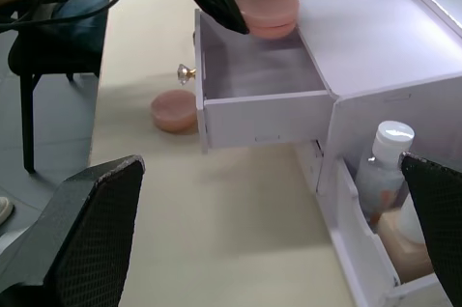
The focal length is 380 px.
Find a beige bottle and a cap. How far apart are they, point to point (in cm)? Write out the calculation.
Beige bottle: at (400, 234), depth: about 23.4 cm
Cap: at (394, 135), depth: about 23.8 cm
Gap across the image: about 6.1 cm
Depth gap = 23.8 - 23.4 = 0.4 cm
Straight-line distance = sqrt(gap across the image^2 + depth gap^2) = sqrt(6.1^2 + 0.4^2) = 6.1 cm
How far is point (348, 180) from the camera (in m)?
0.276
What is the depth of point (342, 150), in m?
0.289
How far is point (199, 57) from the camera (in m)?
0.312
